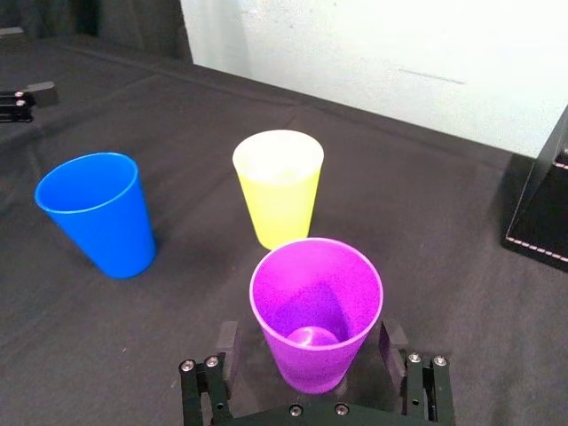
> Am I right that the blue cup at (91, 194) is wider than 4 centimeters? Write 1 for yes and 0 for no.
1
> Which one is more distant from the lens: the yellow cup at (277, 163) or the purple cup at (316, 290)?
the yellow cup
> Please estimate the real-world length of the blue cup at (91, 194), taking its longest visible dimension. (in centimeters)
about 9.2 centimeters
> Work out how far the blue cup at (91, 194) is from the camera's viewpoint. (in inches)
about 10.5 inches
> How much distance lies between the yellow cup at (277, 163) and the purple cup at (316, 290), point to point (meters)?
about 0.112 meters
